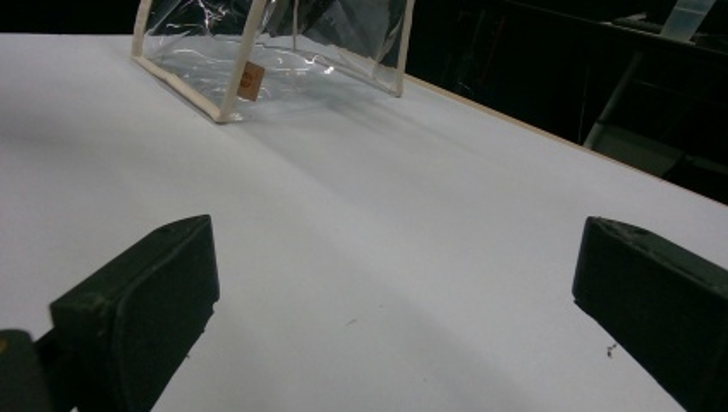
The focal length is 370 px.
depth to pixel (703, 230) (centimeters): 31.6
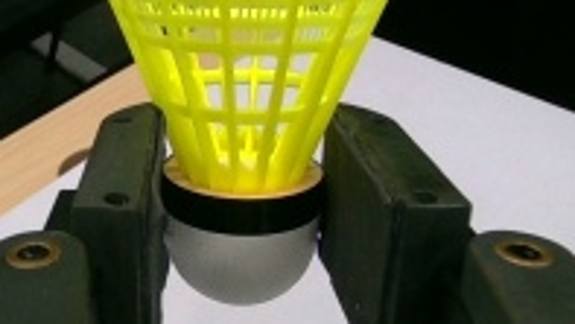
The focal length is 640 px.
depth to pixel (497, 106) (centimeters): 48.5
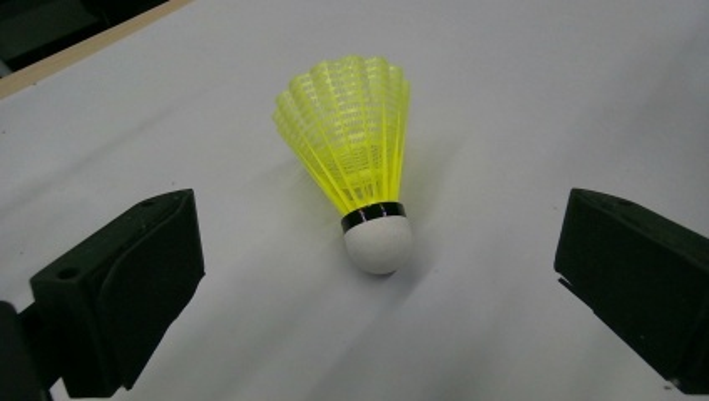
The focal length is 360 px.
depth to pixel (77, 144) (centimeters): 22.8
